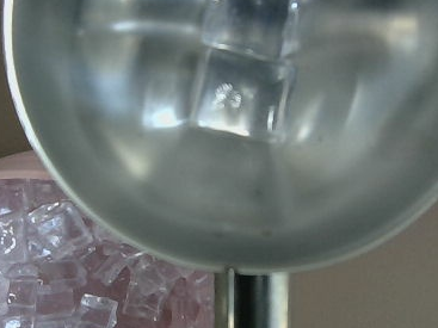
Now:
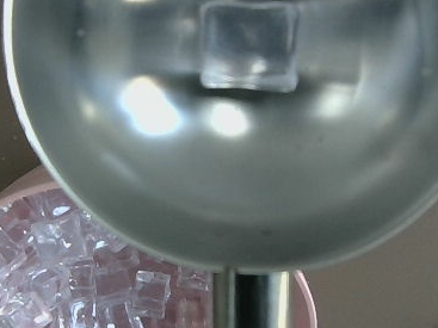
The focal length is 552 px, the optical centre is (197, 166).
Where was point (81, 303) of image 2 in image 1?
[18, 322]
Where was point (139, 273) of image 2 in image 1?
[84, 296]
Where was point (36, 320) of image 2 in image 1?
out of view
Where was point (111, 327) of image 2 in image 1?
out of view
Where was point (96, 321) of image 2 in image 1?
out of view
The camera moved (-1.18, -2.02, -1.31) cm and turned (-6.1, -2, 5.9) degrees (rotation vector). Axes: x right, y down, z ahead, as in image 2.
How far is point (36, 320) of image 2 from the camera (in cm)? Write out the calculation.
Match in image 1: out of view, so can't triangulate
Depth ≈ 31.3 cm
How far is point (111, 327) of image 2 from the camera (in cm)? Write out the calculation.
Match in image 1: out of view, so can't triangulate
Depth ≈ 35.1 cm
